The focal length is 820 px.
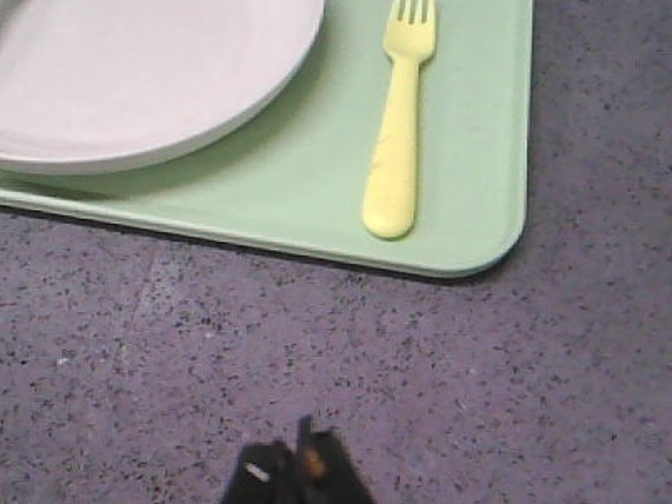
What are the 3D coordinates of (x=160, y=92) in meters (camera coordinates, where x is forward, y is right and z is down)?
(0.384, -0.082, -0.075)

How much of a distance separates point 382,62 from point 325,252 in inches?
4.97

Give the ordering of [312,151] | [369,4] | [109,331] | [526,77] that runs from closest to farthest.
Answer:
[109,331]
[312,151]
[526,77]
[369,4]

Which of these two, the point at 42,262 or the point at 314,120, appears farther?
the point at 314,120

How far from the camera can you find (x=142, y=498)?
273mm

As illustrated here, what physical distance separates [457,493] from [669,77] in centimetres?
24.2

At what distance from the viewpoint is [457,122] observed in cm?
38.6

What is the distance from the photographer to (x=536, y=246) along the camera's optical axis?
1.142 ft

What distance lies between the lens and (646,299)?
0.34 m

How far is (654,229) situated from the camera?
1.171 ft

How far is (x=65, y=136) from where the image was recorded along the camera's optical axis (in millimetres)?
363

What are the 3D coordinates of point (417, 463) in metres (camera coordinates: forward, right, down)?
(0.288, 0.028, 0.074)

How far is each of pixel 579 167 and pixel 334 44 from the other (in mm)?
132

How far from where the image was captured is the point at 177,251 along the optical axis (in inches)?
13.15

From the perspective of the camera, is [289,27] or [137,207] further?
[289,27]

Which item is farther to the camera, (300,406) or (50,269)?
(50,269)

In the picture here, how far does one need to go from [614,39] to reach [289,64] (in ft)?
0.55

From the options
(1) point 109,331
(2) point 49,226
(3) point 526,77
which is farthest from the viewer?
(3) point 526,77

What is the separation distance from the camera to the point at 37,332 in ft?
1.01

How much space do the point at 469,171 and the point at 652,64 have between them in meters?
0.12

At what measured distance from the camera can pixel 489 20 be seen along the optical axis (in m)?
0.43

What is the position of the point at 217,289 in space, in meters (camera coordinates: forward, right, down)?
(0.325, -0.047, 0.015)

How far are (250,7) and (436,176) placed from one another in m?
0.14
